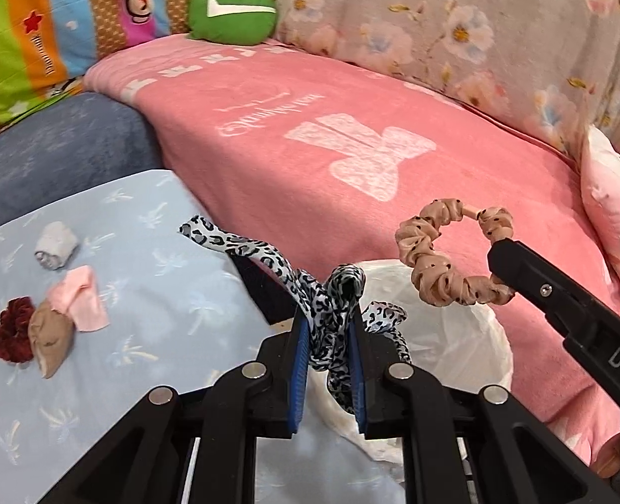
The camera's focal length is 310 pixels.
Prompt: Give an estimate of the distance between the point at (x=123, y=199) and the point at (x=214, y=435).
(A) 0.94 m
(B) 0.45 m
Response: B

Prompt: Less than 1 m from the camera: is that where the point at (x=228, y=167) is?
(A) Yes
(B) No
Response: A

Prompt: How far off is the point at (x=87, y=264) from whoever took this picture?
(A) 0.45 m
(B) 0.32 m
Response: B

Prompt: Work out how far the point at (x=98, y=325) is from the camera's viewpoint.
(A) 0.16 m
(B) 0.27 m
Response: B

